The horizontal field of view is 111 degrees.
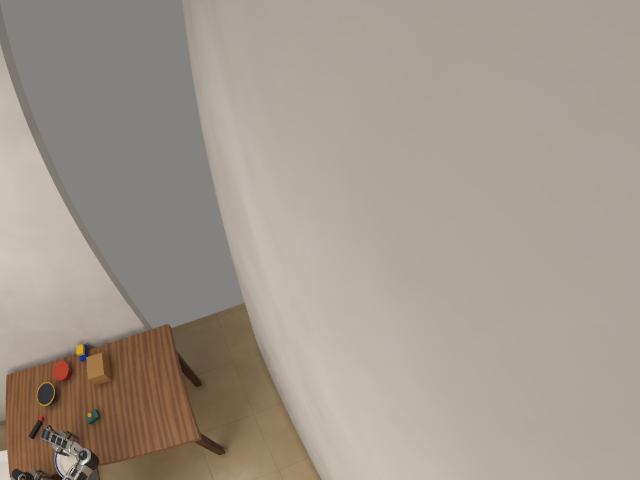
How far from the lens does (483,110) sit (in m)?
0.094

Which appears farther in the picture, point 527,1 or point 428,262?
point 428,262

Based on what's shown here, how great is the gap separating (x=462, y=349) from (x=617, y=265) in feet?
0.302

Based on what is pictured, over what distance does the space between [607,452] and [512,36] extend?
0.468ft

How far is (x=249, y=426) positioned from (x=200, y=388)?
18.92 inches

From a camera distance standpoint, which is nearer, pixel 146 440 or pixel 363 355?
pixel 363 355

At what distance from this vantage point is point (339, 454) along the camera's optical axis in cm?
62.1

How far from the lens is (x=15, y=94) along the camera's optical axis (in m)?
0.687

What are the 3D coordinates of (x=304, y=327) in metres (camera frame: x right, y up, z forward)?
(-0.023, -0.130, 0.478)

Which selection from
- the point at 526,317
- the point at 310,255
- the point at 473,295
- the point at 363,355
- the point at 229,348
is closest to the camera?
the point at 526,317

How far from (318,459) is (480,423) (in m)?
1.427

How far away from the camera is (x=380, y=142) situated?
156 mm

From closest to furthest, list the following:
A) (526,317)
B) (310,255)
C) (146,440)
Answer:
(526,317) → (310,255) → (146,440)

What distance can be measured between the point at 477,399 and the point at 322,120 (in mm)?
188

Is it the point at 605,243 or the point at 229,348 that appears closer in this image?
the point at 605,243

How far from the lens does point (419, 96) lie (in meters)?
0.119

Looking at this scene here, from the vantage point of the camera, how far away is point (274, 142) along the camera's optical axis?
323mm

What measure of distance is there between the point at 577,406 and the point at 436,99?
0.412ft

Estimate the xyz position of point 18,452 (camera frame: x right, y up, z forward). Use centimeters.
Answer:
(-171.1, -120.6, 102.8)

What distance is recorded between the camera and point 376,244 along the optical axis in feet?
0.638

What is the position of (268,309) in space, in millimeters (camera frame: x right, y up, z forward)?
(-136, -183, 851)

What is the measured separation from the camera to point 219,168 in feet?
3.040

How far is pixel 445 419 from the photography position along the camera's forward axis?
0.174 meters
